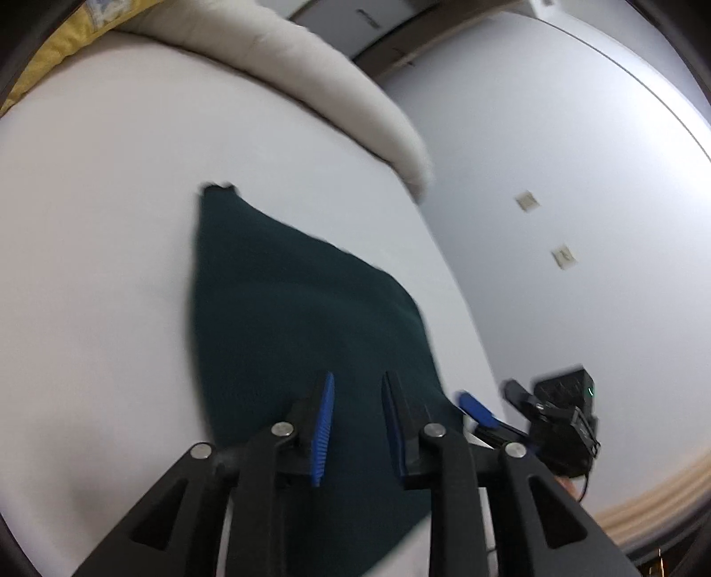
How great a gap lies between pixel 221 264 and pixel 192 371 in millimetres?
79

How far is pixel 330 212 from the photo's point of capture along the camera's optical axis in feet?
1.11

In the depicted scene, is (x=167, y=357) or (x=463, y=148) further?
(x=463, y=148)

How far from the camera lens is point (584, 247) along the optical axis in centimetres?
90.1

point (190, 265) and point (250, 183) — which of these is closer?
point (190, 265)

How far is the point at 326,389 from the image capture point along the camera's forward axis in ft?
0.35

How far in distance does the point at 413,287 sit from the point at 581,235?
1.11 metres

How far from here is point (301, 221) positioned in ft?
0.94

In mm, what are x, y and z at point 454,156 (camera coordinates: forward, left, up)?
(1362, -578, 874)

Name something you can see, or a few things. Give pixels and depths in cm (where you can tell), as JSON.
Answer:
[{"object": "cream bolster", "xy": [311, 76], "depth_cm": 40.7}, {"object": "white bed", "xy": [98, 249]}, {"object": "white wall", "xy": [578, 178]}, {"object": "dark green garment", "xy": [307, 320], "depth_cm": 20.3}]

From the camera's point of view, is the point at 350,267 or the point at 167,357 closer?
the point at 167,357

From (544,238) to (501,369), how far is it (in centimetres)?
66.1

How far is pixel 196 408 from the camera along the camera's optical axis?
127 mm

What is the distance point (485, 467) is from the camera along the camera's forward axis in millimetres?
63

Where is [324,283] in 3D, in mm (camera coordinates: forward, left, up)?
(239, 28, 19)

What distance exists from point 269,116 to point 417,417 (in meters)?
0.46

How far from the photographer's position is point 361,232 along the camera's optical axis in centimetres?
37.5

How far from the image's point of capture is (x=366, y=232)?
1.259 feet
